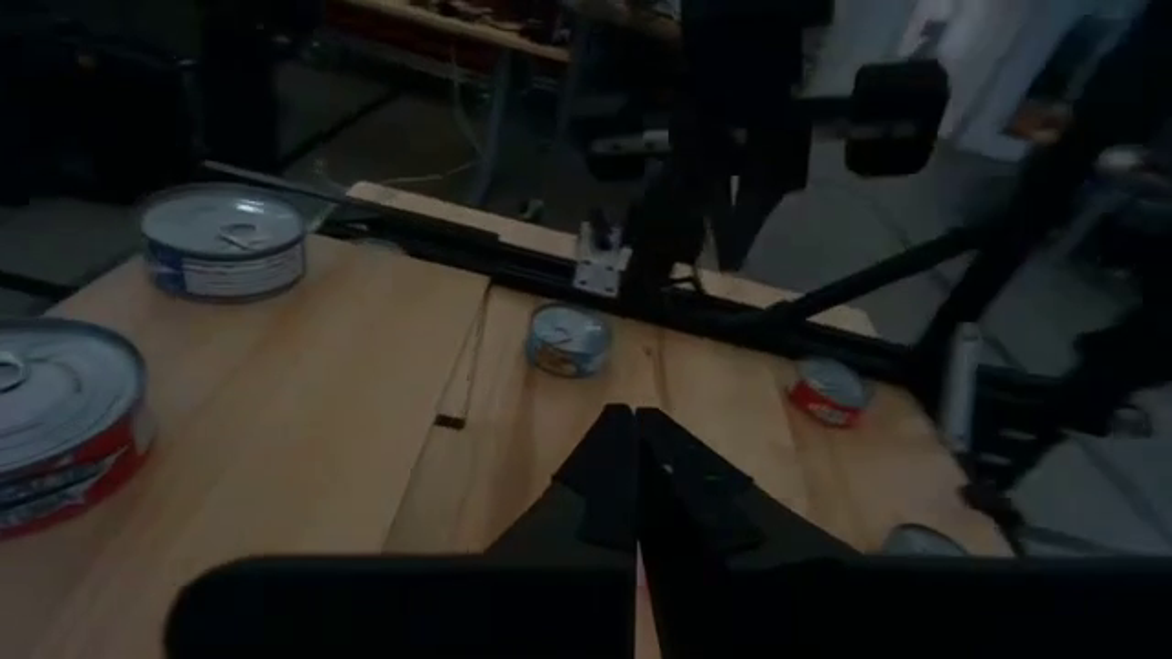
What's the camera depth reading for the can at <75, 420>?
Answer:
~21.1 centimeters
Could you tell me the width of the red-labelled tin at <828, 392>?
Answer:
~7.2 centimeters
Kindly provide the distance between the red-labelled tin at <828, 392> and the can at <75, 420>.
Answer:
~60.6 centimeters
Please tell me the depth of the red-labelled tin at <828, 392> as seen from the camera.
Answer:
~62.9 centimeters
